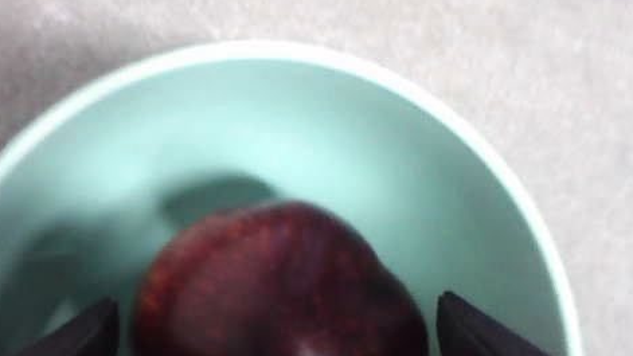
Robot hand: nearer to the bowl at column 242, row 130 or to the plum? The plum.
